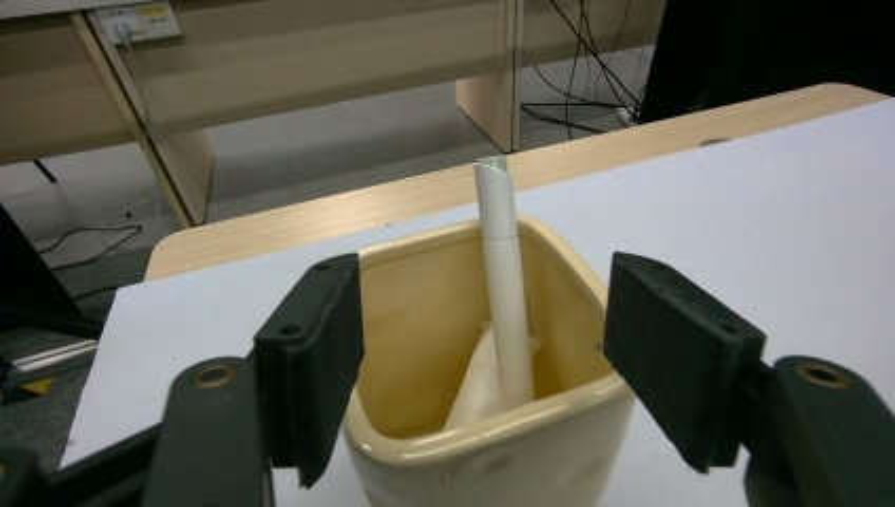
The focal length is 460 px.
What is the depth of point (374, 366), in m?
0.187
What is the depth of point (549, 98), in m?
2.093
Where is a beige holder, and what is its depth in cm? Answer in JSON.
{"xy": [530, 457], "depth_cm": 11.0}
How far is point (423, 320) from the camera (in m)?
0.185
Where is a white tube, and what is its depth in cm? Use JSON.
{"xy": [492, 176], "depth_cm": 15.7}
